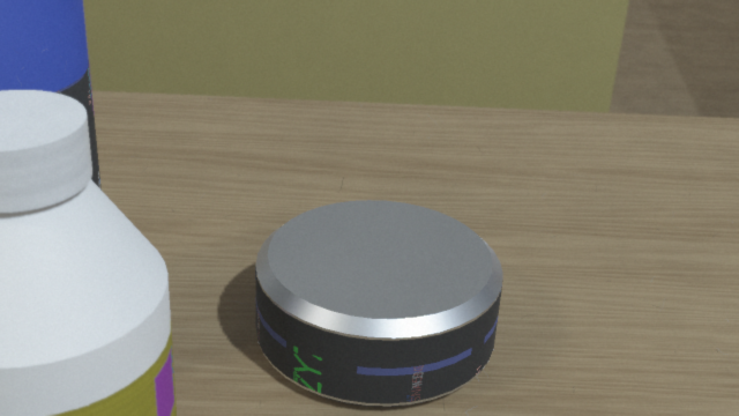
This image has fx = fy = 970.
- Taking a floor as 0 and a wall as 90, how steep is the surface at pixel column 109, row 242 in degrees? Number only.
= 58
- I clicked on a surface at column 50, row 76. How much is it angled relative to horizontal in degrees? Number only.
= 90
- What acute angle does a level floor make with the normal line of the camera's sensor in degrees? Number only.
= 29
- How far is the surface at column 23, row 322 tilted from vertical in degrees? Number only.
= 32
